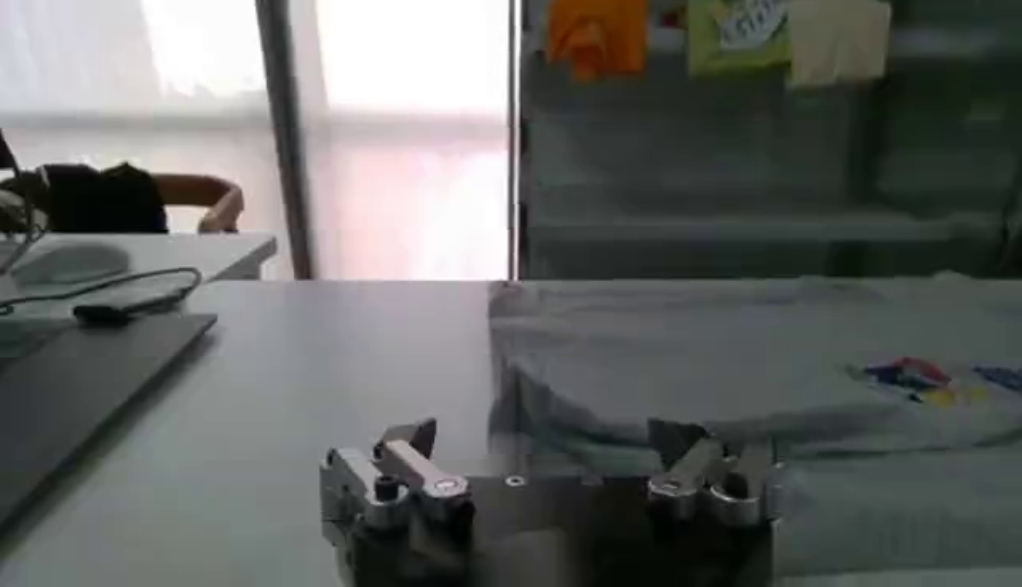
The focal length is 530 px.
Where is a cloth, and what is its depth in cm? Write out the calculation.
Position in the image: (598, 27)
Edge pixels: (548, 40), (645, 40)
Apparent span = 645 - 548 = 97 px
Actual span ≈ 17.9 cm
Distance = focal length * actual span / apparent span = 530 * 17.9 / 97 = 97.8 cm
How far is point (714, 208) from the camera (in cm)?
120.4
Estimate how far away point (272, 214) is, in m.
1.698
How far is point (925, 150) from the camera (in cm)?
119.1
